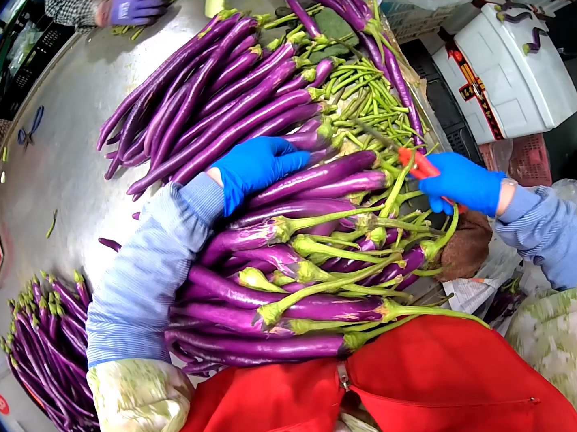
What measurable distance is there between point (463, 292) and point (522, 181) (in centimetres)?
168.9

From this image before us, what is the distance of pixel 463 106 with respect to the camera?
0.766m

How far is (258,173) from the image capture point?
266 mm

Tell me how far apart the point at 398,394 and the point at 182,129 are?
0.448 meters

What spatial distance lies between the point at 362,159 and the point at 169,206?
23.4 cm

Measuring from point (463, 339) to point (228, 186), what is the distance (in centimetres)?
30.2

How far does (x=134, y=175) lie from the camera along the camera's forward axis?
42.0 cm

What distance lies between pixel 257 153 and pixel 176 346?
36.2 cm

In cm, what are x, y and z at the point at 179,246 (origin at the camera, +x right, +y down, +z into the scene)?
(-10.6, 2.9, 22.5)

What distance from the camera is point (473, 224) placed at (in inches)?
14.20

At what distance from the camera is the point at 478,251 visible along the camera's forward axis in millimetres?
354

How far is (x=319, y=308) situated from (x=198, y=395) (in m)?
0.169

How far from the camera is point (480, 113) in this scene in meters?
0.697

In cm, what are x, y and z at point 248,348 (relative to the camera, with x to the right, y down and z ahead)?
(-5.2, 15.7, 26.6)

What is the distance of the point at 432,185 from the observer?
0.263 metres

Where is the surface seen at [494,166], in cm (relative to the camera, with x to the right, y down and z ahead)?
(101.3, -25.6, 90.7)

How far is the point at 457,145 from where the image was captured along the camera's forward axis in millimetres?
716

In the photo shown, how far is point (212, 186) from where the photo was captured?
9.58 inches
